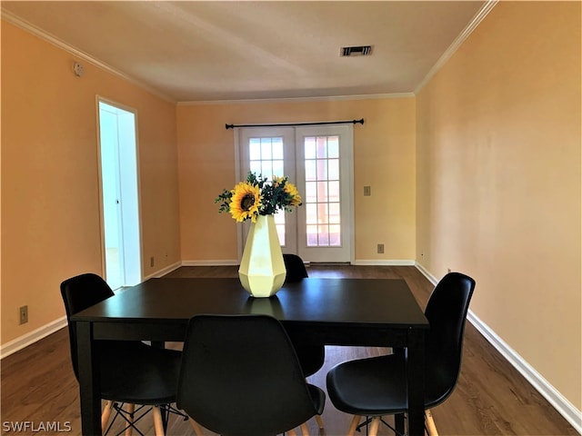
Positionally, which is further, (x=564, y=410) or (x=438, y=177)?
(x=438, y=177)

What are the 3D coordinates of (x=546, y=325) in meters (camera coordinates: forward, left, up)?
(2.05, -1.40, -0.59)

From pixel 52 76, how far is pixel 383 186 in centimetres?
417

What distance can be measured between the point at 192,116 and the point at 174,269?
2.31 metres

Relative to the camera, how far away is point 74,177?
339cm

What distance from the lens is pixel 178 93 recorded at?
5.10 metres

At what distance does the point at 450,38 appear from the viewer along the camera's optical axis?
3.31m

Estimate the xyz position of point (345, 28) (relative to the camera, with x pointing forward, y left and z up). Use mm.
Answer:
(3039, -438, 1534)

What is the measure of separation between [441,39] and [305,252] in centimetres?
338

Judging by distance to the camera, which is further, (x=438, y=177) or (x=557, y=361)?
(x=438, y=177)

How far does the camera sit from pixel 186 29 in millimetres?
3006

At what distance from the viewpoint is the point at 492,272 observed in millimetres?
2775

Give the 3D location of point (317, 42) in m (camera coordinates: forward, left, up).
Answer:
(3.32, -0.24, 1.55)

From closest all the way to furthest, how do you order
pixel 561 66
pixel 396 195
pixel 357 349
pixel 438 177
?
pixel 561 66, pixel 357 349, pixel 438 177, pixel 396 195

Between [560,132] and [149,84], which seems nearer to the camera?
[560,132]

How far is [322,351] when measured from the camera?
1.74 meters

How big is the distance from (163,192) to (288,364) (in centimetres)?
459

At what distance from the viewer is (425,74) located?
14.5ft

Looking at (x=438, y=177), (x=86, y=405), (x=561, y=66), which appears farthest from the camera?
(x=438, y=177)

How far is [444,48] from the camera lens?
3.56 metres

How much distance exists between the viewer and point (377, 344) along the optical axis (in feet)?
3.99

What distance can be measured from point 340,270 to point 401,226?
1.15 metres

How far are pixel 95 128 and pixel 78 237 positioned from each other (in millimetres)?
1087
